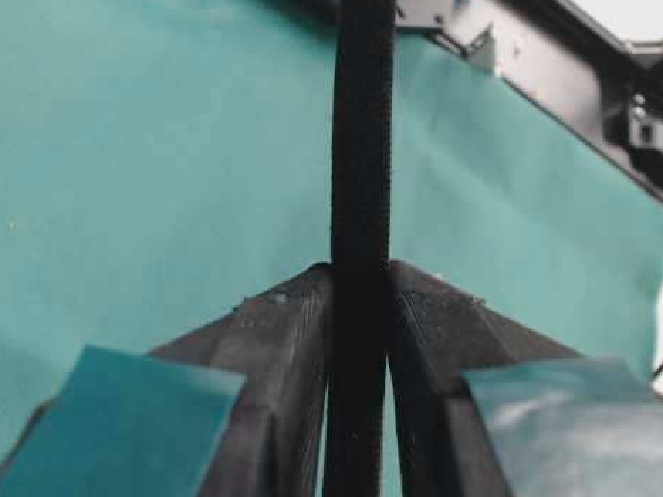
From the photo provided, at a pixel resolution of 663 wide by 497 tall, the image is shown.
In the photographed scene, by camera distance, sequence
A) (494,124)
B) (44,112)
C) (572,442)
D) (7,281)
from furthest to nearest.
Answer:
1. (494,124)
2. (44,112)
3. (7,281)
4. (572,442)

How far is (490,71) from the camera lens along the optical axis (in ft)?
2.11

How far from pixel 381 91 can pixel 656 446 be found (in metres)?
0.09

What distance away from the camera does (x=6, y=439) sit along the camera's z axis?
31.6cm

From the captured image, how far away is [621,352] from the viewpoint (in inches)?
22.68

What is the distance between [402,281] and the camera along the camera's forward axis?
0.14 metres

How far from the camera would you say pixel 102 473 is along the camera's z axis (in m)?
0.07

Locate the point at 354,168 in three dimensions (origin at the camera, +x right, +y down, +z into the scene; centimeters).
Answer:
(0.4, -1.3, 14.9)

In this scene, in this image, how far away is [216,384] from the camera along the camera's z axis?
8.4cm

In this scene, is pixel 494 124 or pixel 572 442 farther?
pixel 494 124

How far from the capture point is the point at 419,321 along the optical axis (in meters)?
0.11

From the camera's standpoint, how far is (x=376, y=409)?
0.15 meters

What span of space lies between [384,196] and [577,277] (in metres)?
0.47

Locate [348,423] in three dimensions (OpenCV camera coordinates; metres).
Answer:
(0.003, 0.030, 0.154)

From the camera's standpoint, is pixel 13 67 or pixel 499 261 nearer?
pixel 13 67

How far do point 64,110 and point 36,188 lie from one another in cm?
5.0

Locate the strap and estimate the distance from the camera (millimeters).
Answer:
(364, 102), 148 millimeters

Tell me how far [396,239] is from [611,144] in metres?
0.32
